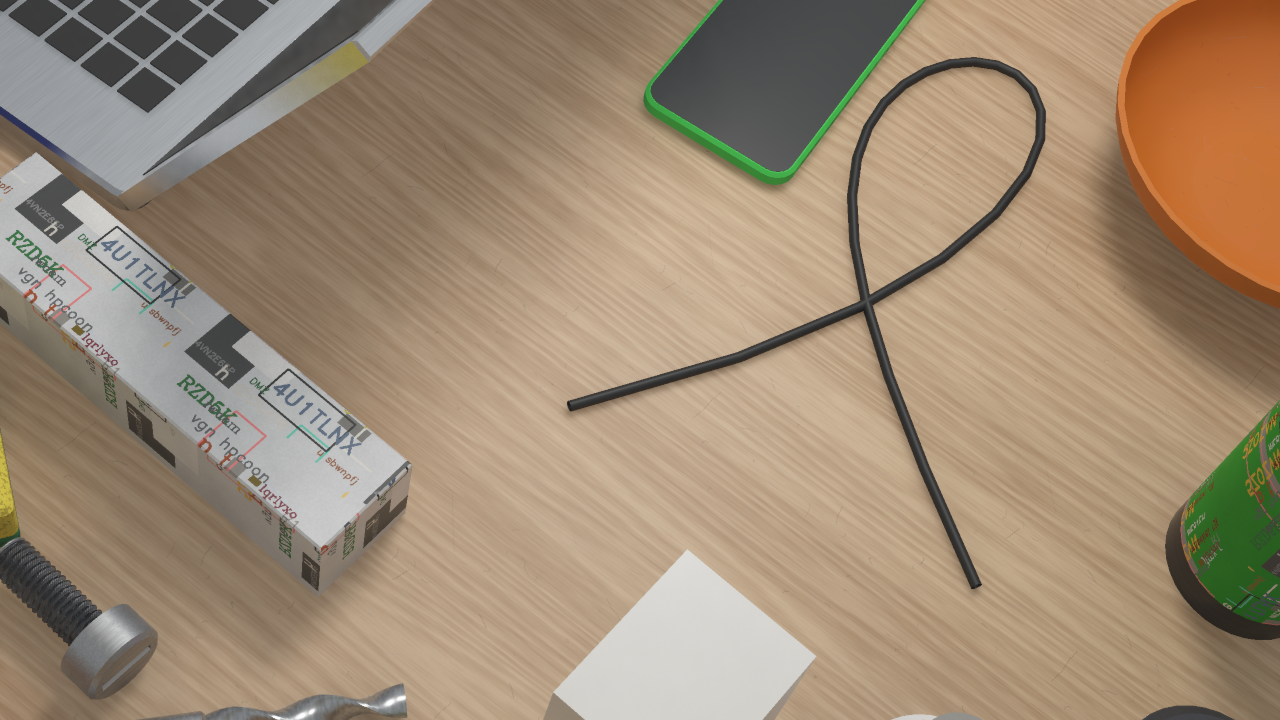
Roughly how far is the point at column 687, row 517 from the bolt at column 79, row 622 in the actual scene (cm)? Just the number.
22.3
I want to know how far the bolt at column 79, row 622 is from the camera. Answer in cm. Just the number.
63.7
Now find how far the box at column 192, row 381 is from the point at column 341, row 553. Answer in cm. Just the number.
8.0
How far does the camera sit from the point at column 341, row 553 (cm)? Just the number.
66.7
